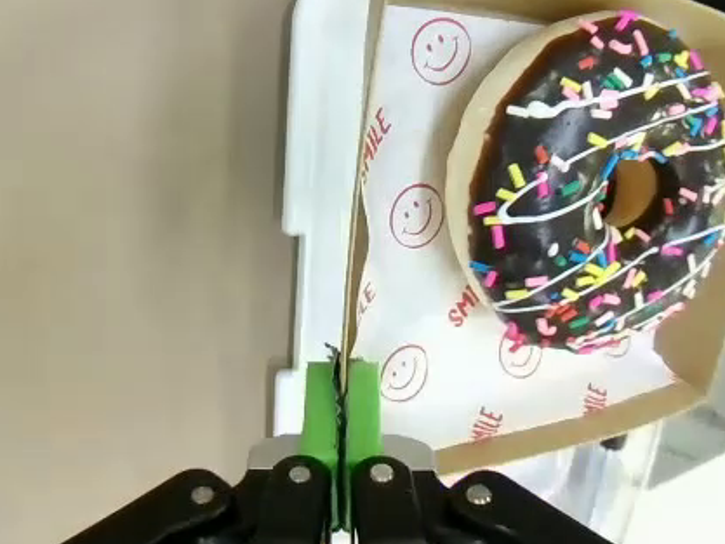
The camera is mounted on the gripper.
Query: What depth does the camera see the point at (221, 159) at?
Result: approximately 39.5 cm
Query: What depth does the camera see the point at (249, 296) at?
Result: approximately 42.6 cm
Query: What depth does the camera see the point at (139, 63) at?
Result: approximately 35.6 cm
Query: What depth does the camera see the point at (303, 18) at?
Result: approximately 36.8 cm
